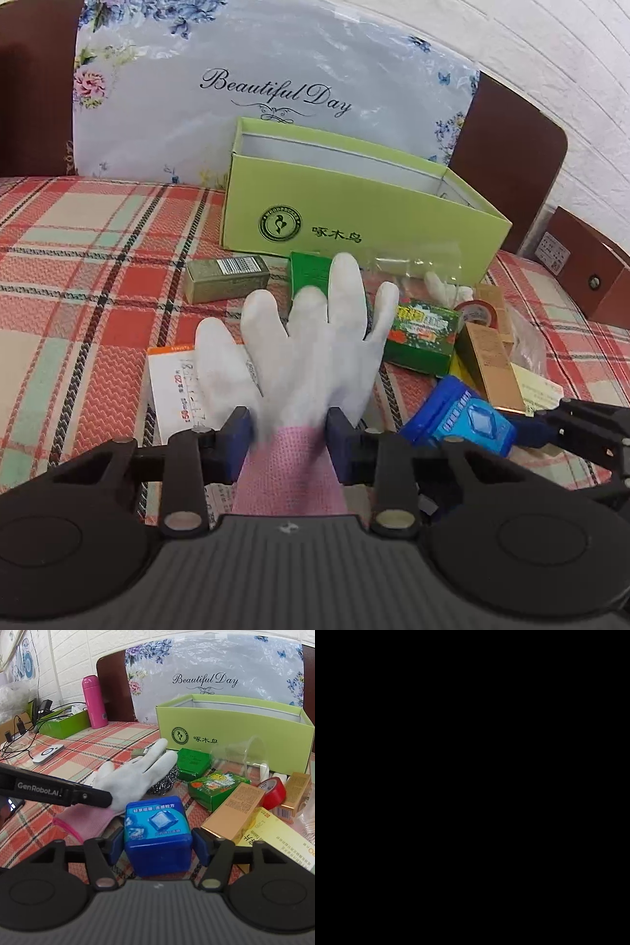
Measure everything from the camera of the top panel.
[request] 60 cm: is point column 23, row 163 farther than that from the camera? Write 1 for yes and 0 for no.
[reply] 0
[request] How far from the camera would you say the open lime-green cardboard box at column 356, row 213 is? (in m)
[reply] The open lime-green cardboard box at column 356, row 213 sits about 0.294 m away.
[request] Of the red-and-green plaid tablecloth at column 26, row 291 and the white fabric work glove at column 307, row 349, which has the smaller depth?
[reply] The white fabric work glove, it seems.
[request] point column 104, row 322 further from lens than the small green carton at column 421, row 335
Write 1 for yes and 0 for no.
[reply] 0
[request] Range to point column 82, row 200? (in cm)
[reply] 30.9 cm, roughly.
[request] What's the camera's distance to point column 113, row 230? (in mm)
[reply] The depth is 283 mm.
